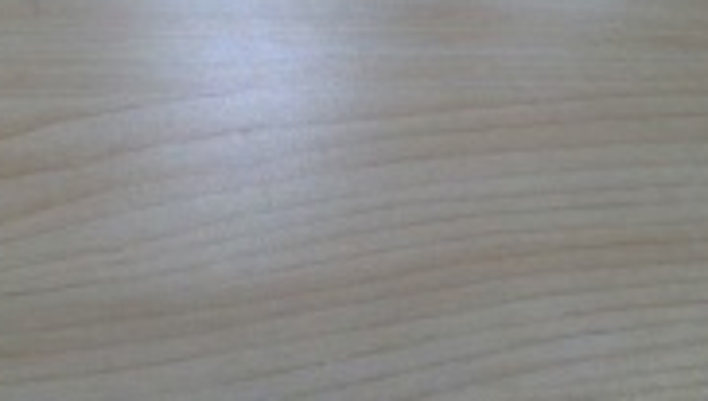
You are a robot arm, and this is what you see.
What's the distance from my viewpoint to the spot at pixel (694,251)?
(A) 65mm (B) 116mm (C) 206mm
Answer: (C) 206mm
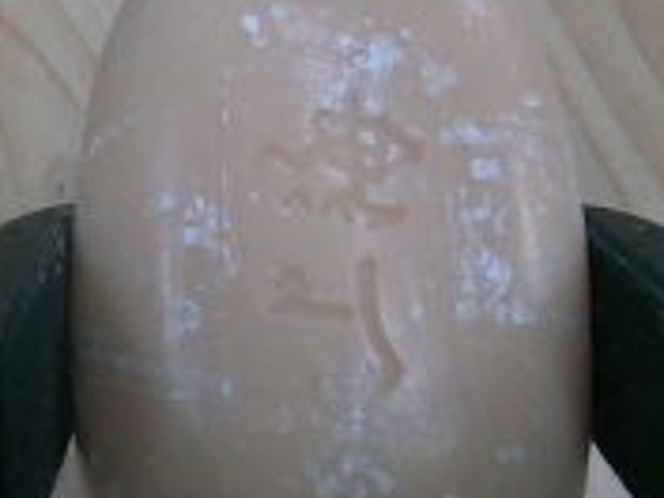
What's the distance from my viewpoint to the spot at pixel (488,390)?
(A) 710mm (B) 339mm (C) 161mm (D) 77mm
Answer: (D) 77mm
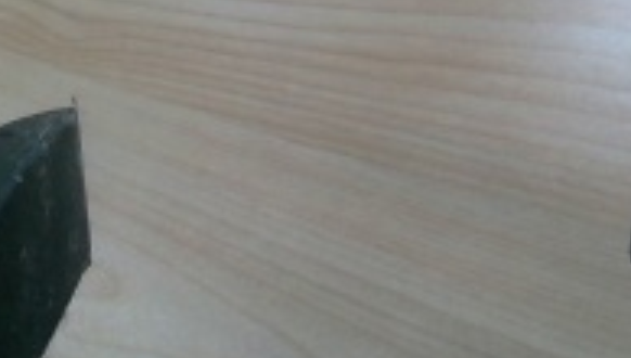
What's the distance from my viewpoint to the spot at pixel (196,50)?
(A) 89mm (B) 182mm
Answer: (B) 182mm
